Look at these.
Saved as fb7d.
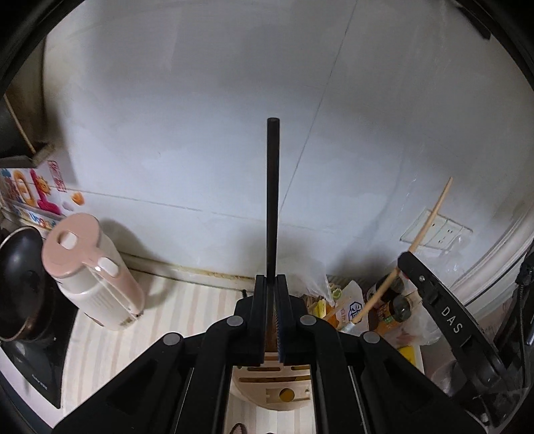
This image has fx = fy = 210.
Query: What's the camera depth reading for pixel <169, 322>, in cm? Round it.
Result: 36 cm
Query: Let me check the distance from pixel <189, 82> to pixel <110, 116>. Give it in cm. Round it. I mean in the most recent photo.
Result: 12 cm
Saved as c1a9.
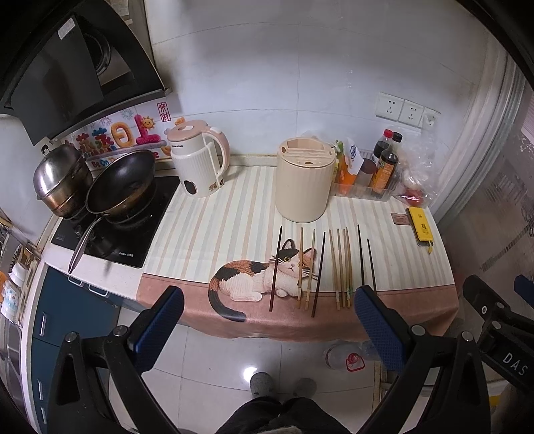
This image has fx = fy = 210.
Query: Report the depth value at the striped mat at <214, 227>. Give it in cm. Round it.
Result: 57 cm
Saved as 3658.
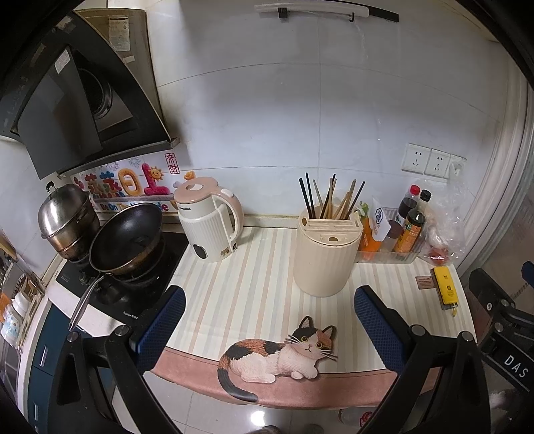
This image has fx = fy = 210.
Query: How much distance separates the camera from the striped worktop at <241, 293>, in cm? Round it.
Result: 51 cm
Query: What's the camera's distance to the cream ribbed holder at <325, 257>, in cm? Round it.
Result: 38 cm
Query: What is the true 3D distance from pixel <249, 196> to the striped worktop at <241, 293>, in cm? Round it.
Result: 30 cm
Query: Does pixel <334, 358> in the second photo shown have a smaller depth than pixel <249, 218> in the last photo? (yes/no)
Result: No
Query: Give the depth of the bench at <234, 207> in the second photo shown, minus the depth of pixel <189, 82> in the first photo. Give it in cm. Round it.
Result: 44 cm
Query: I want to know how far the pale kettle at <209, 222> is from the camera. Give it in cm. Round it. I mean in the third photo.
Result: 51 cm
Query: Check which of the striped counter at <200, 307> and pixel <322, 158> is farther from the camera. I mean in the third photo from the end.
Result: The striped counter at <200, 307>
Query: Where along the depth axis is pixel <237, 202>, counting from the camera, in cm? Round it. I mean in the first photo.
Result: 29 cm
